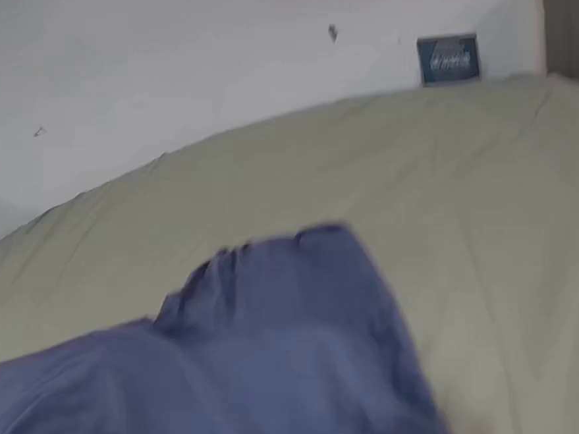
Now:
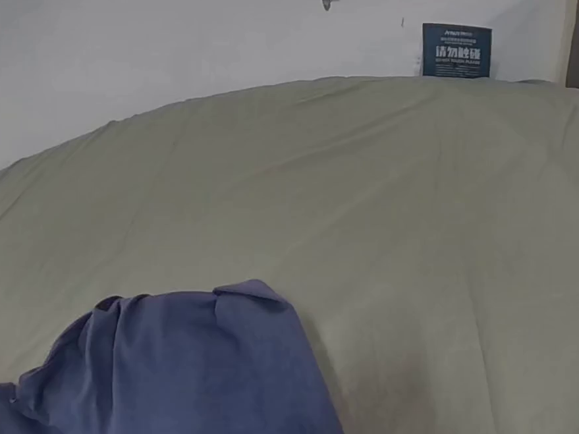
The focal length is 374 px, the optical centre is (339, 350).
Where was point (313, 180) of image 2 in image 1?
[349, 173]
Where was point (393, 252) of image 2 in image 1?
[409, 206]
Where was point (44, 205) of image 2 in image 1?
[130, 217]
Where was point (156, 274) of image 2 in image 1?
[249, 240]
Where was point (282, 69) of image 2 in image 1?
[303, 95]
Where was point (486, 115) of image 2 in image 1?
[473, 109]
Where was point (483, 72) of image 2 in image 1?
[474, 73]
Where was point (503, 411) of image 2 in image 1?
[487, 276]
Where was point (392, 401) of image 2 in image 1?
[417, 278]
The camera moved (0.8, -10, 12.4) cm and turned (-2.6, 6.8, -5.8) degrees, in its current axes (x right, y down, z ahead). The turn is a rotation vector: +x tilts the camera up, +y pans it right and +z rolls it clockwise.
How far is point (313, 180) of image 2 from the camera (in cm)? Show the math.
Same point in image 1: (349, 173)
Lens distortion: too large to triangulate
Depth by eye ~ 34.3 cm
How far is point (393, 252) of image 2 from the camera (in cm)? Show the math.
Same point in image 1: (409, 206)
Lens distortion: too large to triangulate
Depth by eye ~ 26.9 cm
